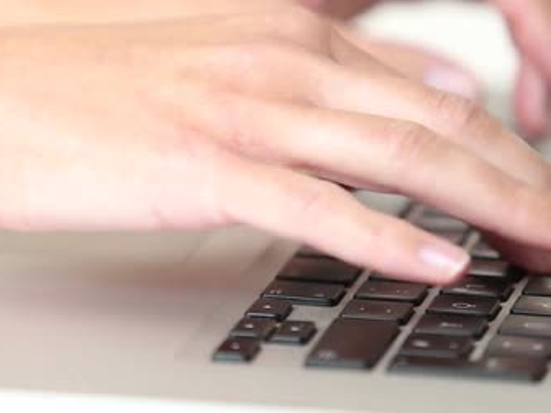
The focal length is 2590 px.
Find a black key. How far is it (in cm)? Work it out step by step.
Location: (353, 343)
Opposite edges: (305, 359), (399, 330)
Size in the image = √((399 - 305)² + (359 - 330)²) = 98 px
True size ≈ 2.1 cm
Depth = focal length · true size / size in the image = 2590 · 2.1 / 98 = 55.5 cm
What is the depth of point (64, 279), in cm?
62.8
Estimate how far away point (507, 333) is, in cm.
56.3
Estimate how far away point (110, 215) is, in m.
0.601
